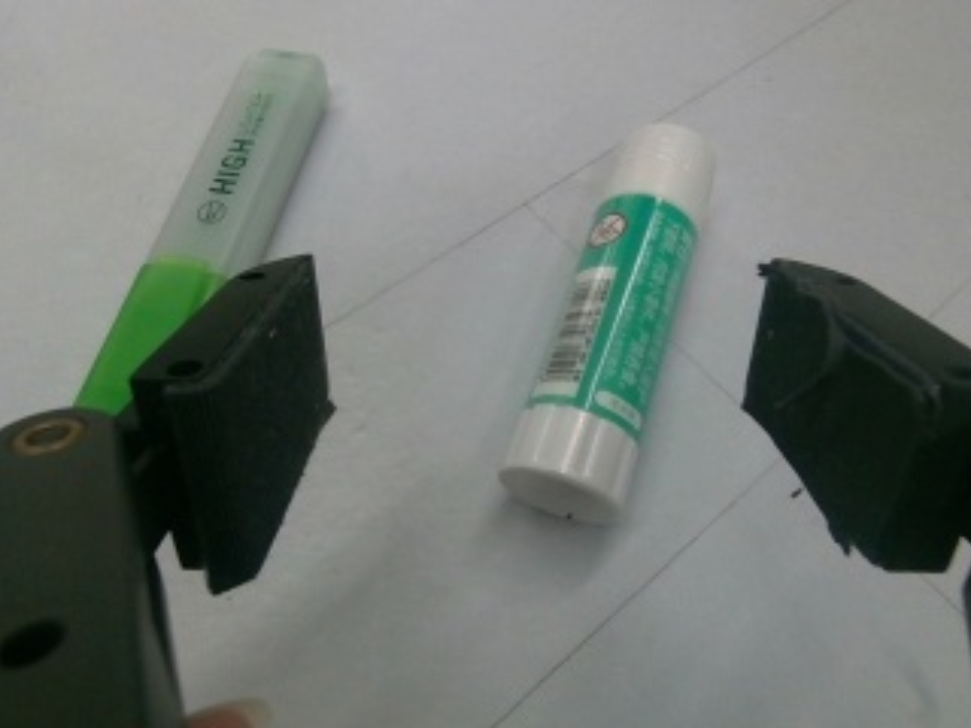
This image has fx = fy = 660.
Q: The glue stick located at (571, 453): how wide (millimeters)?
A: Best guess: 22 mm.
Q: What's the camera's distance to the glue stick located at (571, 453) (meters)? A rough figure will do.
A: 0.12 m, roughly.
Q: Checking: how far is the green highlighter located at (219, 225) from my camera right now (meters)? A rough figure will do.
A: 0.16 m, roughly.
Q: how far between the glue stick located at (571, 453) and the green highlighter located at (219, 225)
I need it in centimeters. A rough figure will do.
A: About 10 cm.
